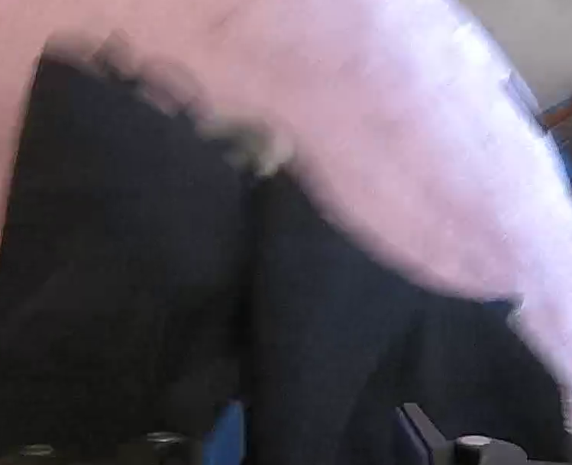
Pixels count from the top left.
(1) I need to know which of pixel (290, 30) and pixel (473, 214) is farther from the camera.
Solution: pixel (473, 214)
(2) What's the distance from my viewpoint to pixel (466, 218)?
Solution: 0.7 meters
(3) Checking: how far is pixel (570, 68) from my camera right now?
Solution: 2.2 meters
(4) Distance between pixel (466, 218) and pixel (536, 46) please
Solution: 1.8 meters
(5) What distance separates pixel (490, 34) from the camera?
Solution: 2.1 meters
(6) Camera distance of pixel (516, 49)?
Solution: 2.1 meters
